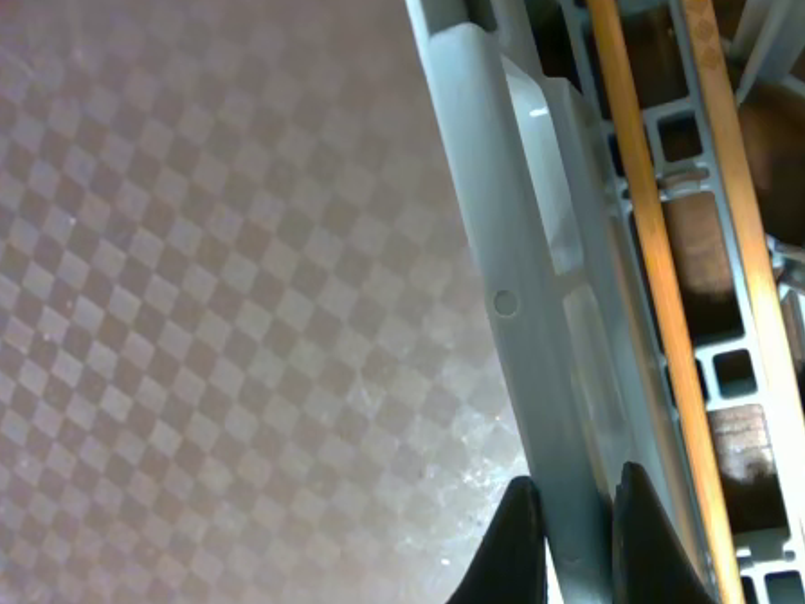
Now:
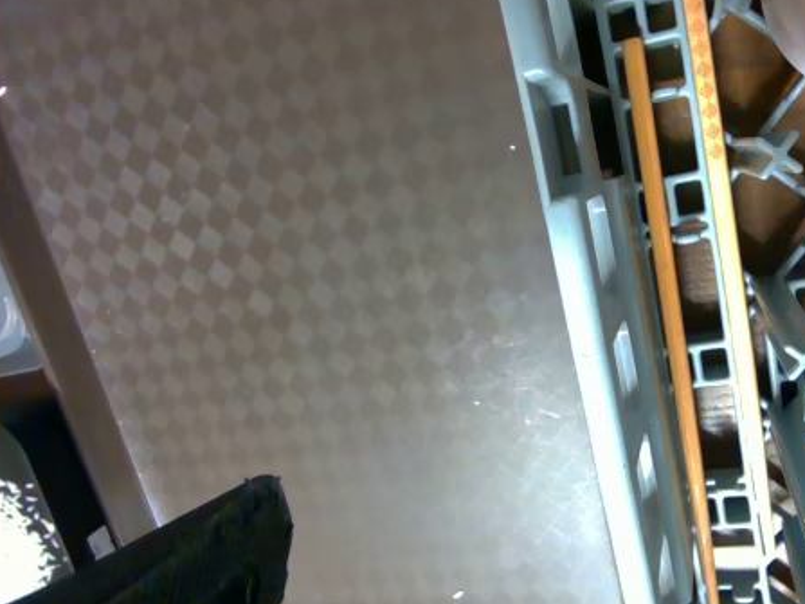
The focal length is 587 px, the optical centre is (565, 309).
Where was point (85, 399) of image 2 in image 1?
out of view
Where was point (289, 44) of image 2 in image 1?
[191, 112]
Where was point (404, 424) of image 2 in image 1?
[352, 591]
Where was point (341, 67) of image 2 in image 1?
[255, 136]
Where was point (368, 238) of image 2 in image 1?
[296, 349]
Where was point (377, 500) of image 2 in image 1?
out of view
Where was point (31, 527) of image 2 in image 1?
out of view
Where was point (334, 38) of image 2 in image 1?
[246, 102]
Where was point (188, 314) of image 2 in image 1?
[75, 455]
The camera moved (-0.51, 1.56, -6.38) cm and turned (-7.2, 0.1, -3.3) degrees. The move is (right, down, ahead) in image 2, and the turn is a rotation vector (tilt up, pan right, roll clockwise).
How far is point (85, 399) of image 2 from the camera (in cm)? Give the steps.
In image 1: out of view, so can't triangulate
Depth ≈ 33.4 cm
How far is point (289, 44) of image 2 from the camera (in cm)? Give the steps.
In image 1: (191, 112)
Lens distortion: small
With the camera's turn undone = (191, 112) rotated by (7.2, -0.1, 3.3) degrees = (184, 3)
Disparity in x = 184 - 289 = -105 px
Pixels from centre = 184 - 565 = -381 px
Depth = (focal length * move right - pixels from centre * move ahead) / disparity = (587 * (-0.51) - (-381) * (-6.38)) / (-105) = (-299.37 - 2430.78) / (-105) = -2730.15 / (-105) = 26.0 cm
